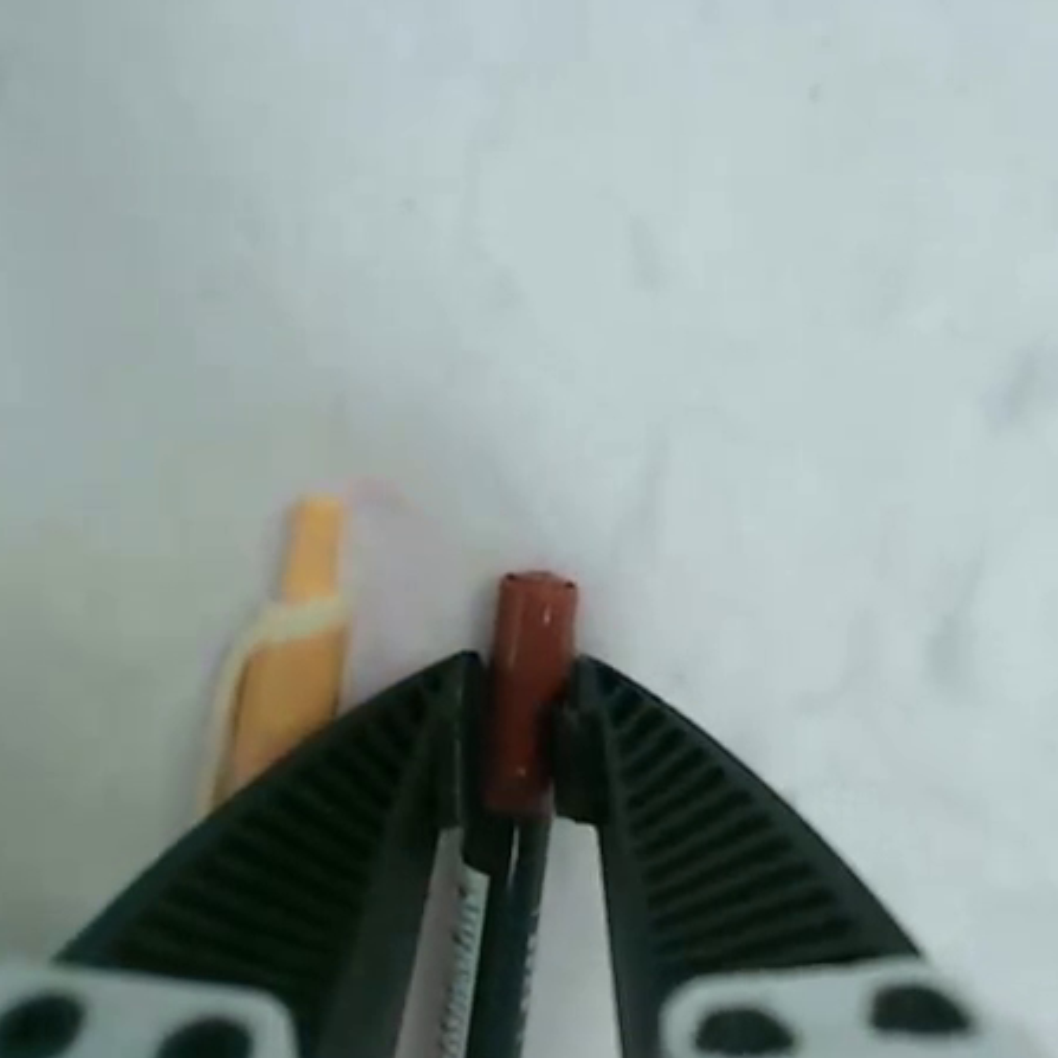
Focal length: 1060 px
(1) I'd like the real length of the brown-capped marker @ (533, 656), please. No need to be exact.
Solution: 31 millimeters.
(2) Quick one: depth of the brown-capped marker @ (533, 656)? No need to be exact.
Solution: 131 millimeters.
